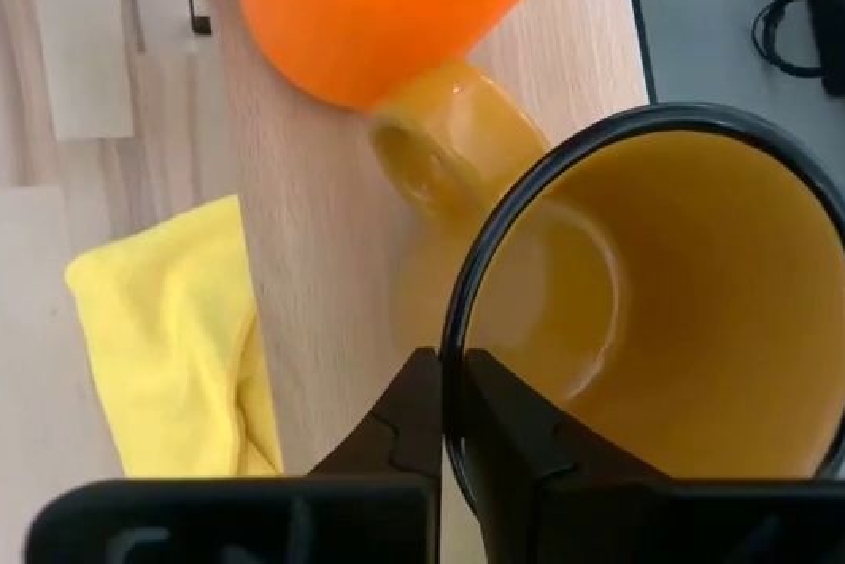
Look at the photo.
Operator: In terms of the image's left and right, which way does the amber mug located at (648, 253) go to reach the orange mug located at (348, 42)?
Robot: left
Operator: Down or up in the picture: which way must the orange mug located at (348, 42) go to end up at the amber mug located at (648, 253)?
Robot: down
